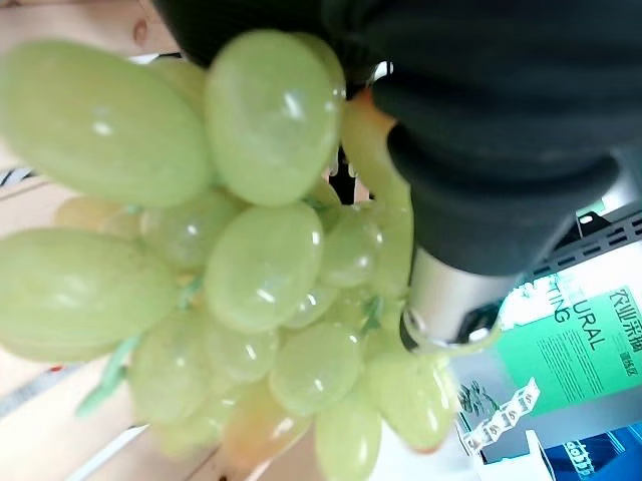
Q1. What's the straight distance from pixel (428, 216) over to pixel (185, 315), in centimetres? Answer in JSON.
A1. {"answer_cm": 7.5}

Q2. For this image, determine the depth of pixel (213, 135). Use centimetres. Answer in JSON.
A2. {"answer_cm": 6.8}

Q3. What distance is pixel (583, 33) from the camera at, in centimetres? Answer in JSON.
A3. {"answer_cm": 3.9}

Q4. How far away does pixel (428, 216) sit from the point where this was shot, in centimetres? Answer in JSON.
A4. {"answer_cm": 6.9}

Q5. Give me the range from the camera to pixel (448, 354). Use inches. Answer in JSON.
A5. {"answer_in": 3.8}

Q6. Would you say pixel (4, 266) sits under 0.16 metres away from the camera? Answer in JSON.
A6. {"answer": true}

